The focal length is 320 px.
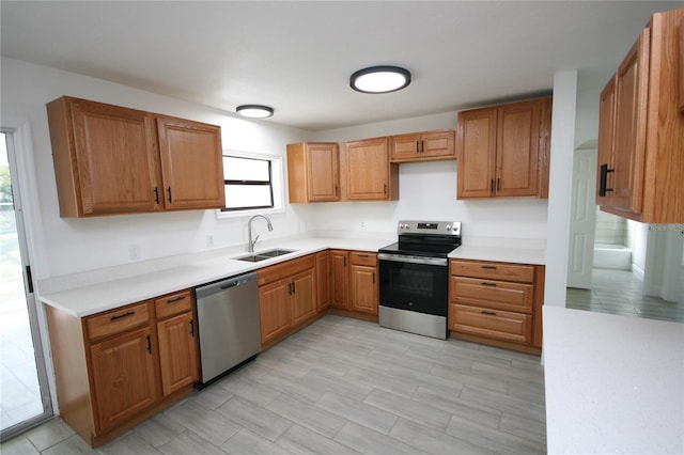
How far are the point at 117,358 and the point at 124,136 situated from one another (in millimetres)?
1502

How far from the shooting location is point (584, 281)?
184 inches

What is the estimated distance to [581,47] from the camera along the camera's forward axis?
82.0 inches

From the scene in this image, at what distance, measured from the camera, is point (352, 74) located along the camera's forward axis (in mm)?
2422

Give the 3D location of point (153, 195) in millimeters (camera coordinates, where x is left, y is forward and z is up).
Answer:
(1442, 2410, 241)

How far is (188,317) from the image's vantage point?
2377mm

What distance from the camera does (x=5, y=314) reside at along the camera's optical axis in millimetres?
2121

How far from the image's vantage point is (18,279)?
2.14m

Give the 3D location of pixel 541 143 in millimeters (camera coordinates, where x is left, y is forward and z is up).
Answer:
(-1844, 2916, 776)

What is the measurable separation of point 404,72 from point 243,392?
274cm

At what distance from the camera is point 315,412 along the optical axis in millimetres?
2225

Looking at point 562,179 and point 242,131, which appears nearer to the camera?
point 562,179

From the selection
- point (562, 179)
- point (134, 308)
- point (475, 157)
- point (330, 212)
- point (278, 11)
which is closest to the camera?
point (278, 11)

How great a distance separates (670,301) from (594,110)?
9.82ft

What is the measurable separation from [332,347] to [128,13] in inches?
115

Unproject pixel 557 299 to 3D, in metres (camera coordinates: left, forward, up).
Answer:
(-1.86, 2.72, -0.62)

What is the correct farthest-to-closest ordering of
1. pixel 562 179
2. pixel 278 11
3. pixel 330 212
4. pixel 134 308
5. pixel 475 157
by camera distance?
pixel 330 212, pixel 475 157, pixel 562 179, pixel 134 308, pixel 278 11

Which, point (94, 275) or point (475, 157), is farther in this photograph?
point (475, 157)

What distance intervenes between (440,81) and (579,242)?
141 inches

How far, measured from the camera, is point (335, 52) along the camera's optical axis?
6.75 feet

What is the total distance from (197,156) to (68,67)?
96 cm

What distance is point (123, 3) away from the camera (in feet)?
4.83
